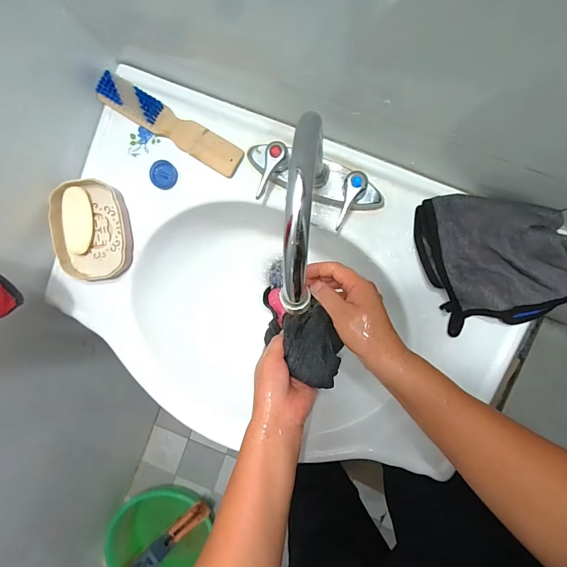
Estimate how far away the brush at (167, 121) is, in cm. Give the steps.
Edges: (98, 82), (238, 166)
Physical size across the line of sight ≈ 21.5 cm
Size in the image = √((238 − 98)² + (166 − 82)²) = 163 px
Focal length ≈ 350 px
Distance = focal length × physical size / size in the image = 350 × 21.5 / 163 = 46.2 cm
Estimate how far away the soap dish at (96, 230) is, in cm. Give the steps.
Edges: (90, 179), (90, 281)
Physical size across the line of sight ≈ 14.0 cm
Size in the image = 281 − 179 = 102 px
Distance = focal length × physical size / size in the image = 350 × 14.0 / 102 = 48.0 cm
